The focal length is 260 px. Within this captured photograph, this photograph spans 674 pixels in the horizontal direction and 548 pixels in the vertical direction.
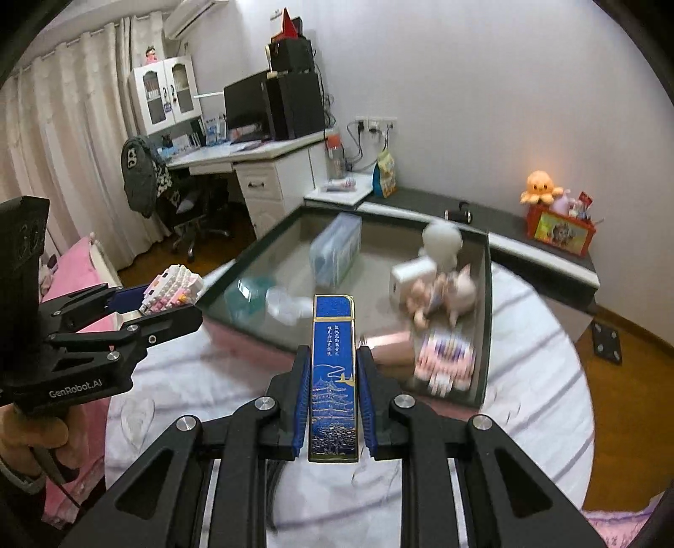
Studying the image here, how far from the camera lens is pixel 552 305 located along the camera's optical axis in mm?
779

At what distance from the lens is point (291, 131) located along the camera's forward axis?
43.06 inches

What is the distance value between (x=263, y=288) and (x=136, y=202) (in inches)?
66.60

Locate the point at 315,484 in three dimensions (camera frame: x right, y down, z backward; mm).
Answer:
(-12, 148, -156)

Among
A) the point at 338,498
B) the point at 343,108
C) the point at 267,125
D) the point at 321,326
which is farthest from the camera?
the point at 267,125

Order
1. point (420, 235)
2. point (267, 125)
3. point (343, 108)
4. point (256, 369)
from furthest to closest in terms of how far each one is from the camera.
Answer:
point (267, 125), point (343, 108), point (420, 235), point (256, 369)

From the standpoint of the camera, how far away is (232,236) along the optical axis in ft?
6.268

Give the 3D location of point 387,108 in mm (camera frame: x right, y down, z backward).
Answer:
(278, -907, -1056)

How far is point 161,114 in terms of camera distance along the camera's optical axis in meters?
1.454

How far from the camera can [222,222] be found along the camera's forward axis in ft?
6.224

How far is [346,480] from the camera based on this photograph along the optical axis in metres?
0.157

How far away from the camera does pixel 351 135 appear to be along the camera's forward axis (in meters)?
1.252

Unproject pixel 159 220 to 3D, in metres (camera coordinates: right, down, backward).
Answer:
(-1.658, -0.658, -2.034)

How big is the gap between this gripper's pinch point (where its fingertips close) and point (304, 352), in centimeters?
3.0

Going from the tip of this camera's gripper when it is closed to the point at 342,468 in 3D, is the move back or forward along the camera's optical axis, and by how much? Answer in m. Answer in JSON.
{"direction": "forward", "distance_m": 0.035}

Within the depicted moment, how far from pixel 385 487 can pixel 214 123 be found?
2.429 metres

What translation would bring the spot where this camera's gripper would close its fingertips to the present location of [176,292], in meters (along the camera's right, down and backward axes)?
(-0.098, -0.035, -0.012)

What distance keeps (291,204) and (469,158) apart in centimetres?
89.6

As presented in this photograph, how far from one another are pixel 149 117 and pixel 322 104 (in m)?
1.521

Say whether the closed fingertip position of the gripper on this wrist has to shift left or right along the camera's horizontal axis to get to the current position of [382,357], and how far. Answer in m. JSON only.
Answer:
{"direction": "right", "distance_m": 0.037}

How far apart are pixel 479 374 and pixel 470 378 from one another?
18mm

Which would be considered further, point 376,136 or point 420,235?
point 376,136

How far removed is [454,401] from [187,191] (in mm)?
1967

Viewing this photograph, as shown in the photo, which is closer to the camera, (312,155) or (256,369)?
(256,369)

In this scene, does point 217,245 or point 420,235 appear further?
point 217,245

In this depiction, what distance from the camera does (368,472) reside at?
16.0 centimetres

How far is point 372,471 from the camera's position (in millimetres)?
160
